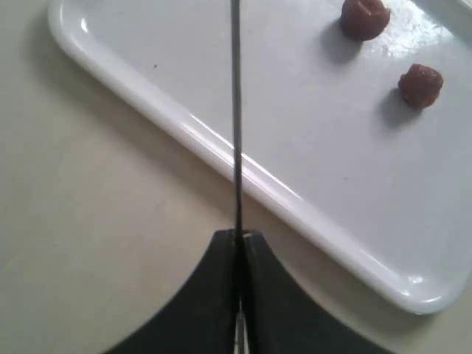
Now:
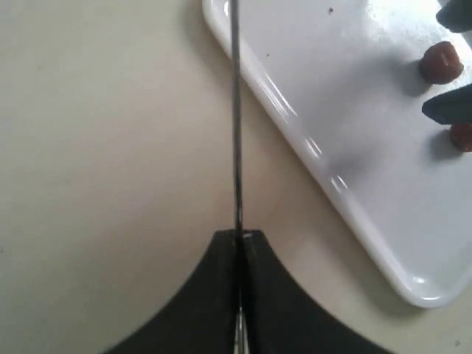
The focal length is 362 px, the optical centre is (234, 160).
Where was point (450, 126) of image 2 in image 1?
[398, 82]
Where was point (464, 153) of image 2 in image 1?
[423, 110]
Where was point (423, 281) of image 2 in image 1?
[420, 280]
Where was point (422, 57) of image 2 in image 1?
[340, 14]
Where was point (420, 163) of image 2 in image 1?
[374, 137]
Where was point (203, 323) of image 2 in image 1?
on the gripper
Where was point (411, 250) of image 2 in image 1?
[395, 244]
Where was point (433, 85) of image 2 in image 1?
[363, 43]
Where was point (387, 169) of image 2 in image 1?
[338, 156]
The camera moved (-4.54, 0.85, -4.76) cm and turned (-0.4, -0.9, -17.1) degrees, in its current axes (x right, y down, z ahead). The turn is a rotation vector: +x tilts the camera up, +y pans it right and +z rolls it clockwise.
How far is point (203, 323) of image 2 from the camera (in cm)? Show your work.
Same point in image 1: it moves with the camera, so can't triangulate
Depth ≈ 6.8 cm
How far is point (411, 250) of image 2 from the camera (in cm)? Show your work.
Same point in image 1: (395, 244)
Lens distortion: small
Corrected for the turn = (395, 244) rotated by (0.4, 0.9, 17.1) degrees = (370, 287)
Parallax in x = 370 - 411 = -41 px
Pixels from centre = 370 - 234 = 136 px
Depth = (focal length · move right - pixels from centre · move ahead) / parallax = (362 · (-4.54) - 136 · (-4.76)) / (-41) = (-1643.48 - (-647.36)) / (-41) = -996.12 / (-41) = 24.3 cm
